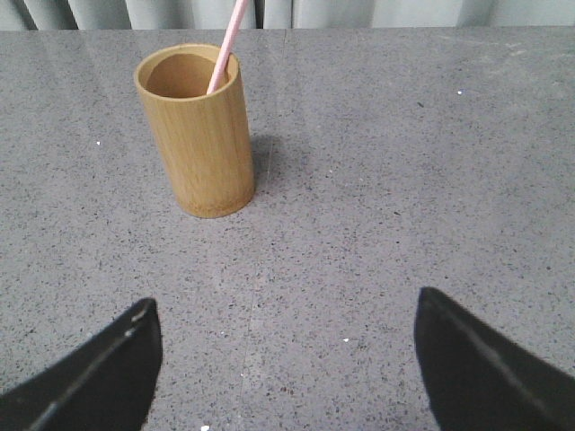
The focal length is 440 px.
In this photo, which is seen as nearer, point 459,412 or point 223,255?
point 459,412

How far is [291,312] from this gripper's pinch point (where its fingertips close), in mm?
225

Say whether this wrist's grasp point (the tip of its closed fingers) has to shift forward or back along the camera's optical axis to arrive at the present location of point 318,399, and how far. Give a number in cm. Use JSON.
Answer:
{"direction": "forward", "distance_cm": 17.6}

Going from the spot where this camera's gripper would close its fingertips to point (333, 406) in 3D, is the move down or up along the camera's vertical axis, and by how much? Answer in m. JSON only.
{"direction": "down", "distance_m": 0.099}

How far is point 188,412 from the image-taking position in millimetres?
290

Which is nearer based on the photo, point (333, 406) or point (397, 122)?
point (333, 406)

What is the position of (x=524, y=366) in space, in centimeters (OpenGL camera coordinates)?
(4.1, -2.8, -7.7)

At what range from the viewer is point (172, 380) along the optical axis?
0.305 meters

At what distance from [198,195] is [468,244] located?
9.21 inches

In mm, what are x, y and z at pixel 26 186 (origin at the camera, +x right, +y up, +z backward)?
(-263, 20, -443)

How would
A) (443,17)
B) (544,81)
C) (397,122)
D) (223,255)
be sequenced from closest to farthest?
(223,255) → (397,122) → (544,81) → (443,17)

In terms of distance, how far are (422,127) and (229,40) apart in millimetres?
245

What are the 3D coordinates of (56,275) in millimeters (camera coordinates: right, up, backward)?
(-195, -57, -369)

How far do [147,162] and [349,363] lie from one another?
0.946 ft

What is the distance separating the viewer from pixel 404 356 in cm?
31.0

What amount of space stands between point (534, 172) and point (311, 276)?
0.246 meters

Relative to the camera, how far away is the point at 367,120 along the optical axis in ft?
1.626

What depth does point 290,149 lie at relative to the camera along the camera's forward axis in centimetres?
46.8

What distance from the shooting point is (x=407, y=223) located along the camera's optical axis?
392 mm

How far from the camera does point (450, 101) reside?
0.513 metres

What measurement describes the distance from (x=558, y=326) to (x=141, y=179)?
382 millimetres

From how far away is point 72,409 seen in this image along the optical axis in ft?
0.230

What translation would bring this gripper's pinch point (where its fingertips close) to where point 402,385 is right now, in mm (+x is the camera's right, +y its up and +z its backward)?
(75, -88, -179)

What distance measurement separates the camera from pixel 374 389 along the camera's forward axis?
29.6cm

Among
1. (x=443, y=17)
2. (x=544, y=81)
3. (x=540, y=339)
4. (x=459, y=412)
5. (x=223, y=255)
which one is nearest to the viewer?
(x=459, y=412)

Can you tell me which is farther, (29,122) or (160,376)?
(29,122)

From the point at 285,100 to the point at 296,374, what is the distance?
0.332 meters
